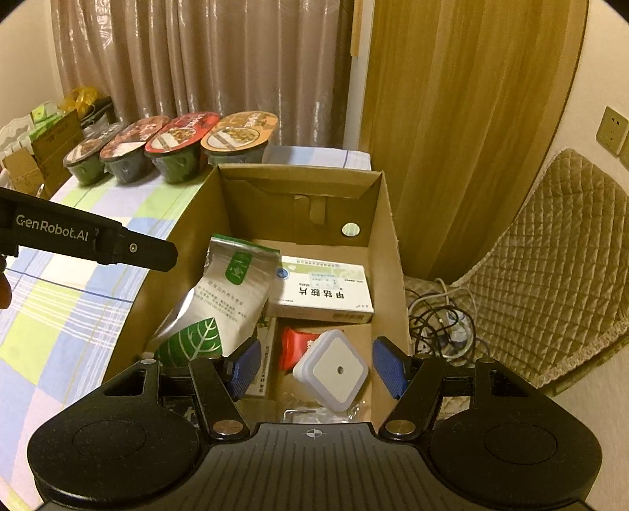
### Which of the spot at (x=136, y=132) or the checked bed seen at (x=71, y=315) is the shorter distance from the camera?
The checked bed seen at (x=71, y=315)

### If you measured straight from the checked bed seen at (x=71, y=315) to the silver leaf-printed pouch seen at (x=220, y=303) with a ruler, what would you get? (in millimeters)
About 299 millimetres

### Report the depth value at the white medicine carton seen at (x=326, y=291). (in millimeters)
About 329 millimetres

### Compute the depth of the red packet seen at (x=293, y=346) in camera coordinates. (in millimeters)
About 301 millimetres

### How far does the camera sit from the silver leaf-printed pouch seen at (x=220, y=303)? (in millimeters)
About 245 millimetres

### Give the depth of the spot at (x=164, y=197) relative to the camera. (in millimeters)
About 505 millimetres

